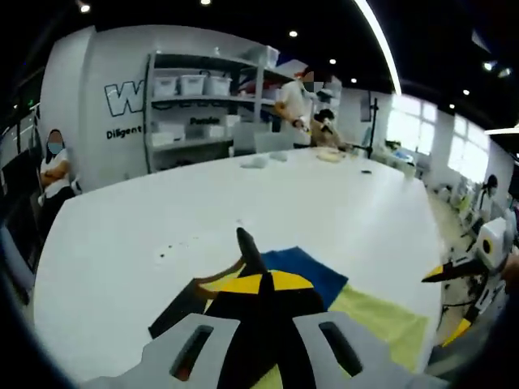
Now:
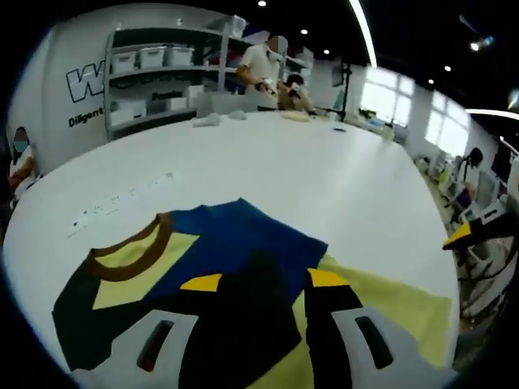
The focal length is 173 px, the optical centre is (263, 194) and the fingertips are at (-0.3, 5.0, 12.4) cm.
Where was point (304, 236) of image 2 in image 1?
[333, 272]
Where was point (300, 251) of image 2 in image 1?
[330, 282]
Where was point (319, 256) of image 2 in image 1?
[341, 287]
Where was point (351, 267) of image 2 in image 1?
[361, 292]
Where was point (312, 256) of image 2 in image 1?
[336, 287]
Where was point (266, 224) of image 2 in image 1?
[309, 263]
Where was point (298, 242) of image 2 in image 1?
[328, 277]
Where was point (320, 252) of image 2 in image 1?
[342, 284]
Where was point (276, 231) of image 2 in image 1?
[315, 268]
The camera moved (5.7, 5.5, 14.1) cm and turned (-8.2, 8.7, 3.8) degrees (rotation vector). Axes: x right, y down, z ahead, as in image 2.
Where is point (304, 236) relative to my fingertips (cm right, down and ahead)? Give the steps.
Same point in image 1: (333, 272)
Lens distortion: too large to triangulate
Estimated depth ≈ 19.3 cm
Right of the camera ≈ 4.8 cm
Down from the camera ≈ 4.9 cm
From the fingertips = (right, down, depth) − fingertips = (4.8, 4.9, 19.3) − (-0.3, 5.0, 12.4) = (5.1, -0.1, 6.9) cm
Would closing now pinch that exact spot? no
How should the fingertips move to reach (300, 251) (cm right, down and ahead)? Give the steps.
Same point in image 1: (330, 282)
Lens distortion: too large to triangulate
Estimated depth ≈ 18.0 cm
Right of the camera ≈ 4.1 cm
Down from the camera ≈ 6.4 cm
From the fingertips = (right, down, depth) − fingertips = (4.1, 6.4, 18.0) − (-0.3, 5.0, 12.4) = (4.4, 1.4, 5.6) cm
Would closing now pinch that exact spot? no
